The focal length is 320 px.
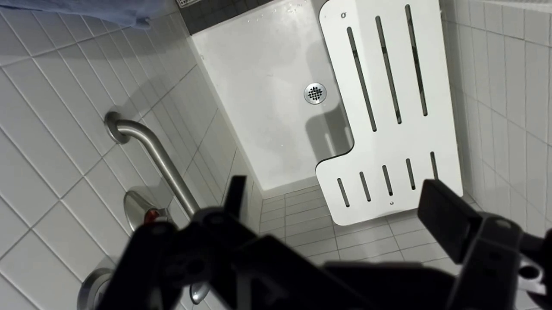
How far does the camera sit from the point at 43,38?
63.2cm

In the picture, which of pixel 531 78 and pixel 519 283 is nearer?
pixel 519 283

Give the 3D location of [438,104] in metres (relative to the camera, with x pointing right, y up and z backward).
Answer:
(0.575, 0.179, -1.121)

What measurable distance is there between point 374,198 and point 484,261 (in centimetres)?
130.6

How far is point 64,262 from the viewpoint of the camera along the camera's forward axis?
0.53 metres

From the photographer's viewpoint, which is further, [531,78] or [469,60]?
[469,60]

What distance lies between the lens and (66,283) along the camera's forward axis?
52.0 centimetres

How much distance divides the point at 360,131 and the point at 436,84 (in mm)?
298

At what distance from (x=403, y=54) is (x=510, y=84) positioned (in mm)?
328

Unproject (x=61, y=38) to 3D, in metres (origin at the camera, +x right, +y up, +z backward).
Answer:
(-0.462, 0.252, -0.679)

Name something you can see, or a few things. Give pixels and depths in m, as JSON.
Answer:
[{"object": "white slotted bench", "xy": [396, 144], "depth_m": 1.204}]

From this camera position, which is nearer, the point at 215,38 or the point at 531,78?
the point at 531,78

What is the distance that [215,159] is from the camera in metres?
1.34

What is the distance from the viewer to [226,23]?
1474mm

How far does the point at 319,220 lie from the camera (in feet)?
5.03

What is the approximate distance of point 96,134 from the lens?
2.282 feet

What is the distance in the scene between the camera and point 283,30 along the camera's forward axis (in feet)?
4.87

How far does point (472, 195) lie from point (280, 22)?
113.0 cm
